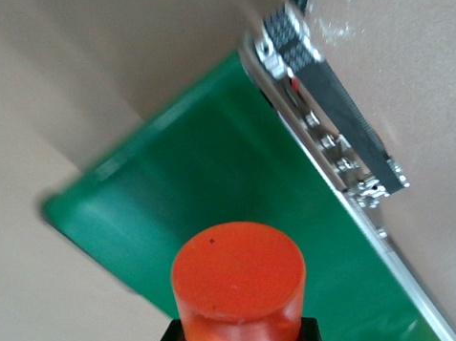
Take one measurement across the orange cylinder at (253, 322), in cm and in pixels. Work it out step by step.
Physical span: about 3.9 cm
Edge pixels: (182, 322), (300, 322)
Span in the image = 300 - 182 = 118 px
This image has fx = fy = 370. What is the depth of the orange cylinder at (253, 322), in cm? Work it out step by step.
Depth = focal length * physical span / span in the image = 370 * 3.9 / 118 = 12.2 cm
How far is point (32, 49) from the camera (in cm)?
22.5
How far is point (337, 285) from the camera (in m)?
0.221
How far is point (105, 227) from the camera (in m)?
0.212
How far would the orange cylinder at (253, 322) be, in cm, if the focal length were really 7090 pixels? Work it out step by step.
Depth = focal length * physical span / span in the image = 7090 * 3.9 / 118 = 234.3 cm
